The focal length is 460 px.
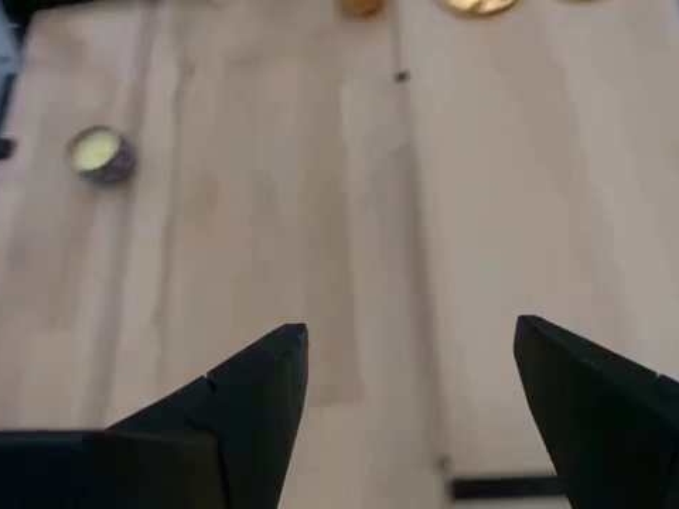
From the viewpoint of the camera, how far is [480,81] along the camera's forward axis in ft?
1.04

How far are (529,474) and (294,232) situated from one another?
0.31 meters

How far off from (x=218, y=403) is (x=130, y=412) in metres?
0.42

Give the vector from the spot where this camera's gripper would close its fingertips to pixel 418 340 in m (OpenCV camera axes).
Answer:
(0.053, 0.057, 0.294)

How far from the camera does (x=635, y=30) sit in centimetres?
30.9

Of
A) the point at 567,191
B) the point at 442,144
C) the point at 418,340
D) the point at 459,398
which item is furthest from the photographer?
the point at 418,340

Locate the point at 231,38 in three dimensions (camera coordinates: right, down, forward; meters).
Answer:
(-0.137, -0.275, 0.591)

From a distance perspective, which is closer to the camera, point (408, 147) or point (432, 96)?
point (432, 96)

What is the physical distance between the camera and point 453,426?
23.5 centimetres

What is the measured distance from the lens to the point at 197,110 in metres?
0.55

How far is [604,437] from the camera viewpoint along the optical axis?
0.07 m

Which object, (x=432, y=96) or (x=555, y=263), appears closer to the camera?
(x=555, y=263)

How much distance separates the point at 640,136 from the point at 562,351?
0.869 feet

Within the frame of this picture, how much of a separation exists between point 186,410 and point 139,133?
0.56 metres

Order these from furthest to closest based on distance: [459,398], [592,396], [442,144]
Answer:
[442,144]
[459,398]
[592,396]

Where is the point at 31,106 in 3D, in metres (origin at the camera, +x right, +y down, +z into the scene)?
(-0.394, -0.190, 0.605)

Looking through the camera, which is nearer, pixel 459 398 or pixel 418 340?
pixel 459 398

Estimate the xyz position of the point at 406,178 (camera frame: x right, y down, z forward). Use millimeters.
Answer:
(69, -77, 466)

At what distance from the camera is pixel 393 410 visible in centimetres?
38.4

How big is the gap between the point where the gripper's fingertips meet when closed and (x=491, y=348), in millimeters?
156

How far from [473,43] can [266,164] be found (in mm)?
255

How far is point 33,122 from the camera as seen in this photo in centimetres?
59.4

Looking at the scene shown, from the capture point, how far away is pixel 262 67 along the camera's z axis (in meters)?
0.56

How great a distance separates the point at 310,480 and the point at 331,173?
293mm

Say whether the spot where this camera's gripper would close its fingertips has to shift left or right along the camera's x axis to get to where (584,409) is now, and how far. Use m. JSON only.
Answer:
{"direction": "right", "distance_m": 0.024}

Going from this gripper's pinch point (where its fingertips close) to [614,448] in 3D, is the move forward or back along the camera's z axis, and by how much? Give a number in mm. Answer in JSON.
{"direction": "back", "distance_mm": 41}

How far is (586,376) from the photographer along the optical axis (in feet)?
0.24
